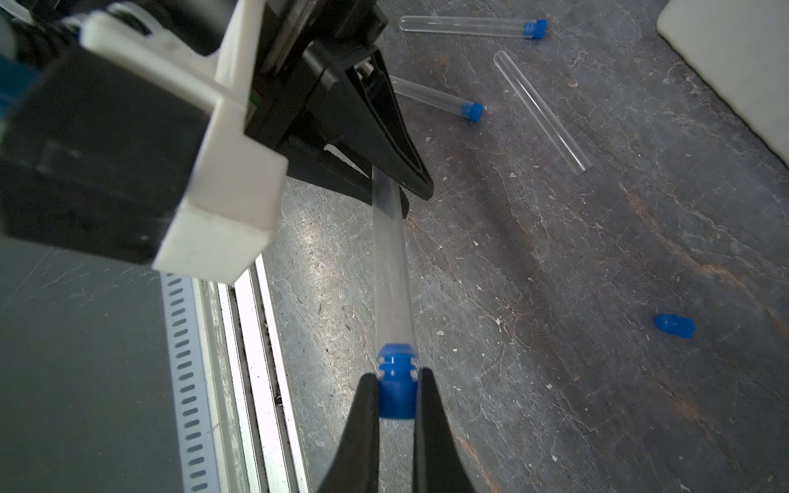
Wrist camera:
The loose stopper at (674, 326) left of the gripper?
No.
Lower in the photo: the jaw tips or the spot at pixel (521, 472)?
The spot at pixel (521, 472).
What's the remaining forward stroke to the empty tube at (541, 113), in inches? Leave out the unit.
9.9
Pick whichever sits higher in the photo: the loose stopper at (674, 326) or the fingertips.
The loose stopper at (674, 326).
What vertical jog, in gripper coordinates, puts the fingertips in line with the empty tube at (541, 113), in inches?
up 2.7
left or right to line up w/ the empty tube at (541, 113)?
right
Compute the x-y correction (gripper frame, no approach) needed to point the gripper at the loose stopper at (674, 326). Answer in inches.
right 9.3 / down 2.9
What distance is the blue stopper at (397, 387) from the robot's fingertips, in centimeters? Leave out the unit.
1.2
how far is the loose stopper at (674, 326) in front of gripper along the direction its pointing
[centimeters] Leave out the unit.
11.3
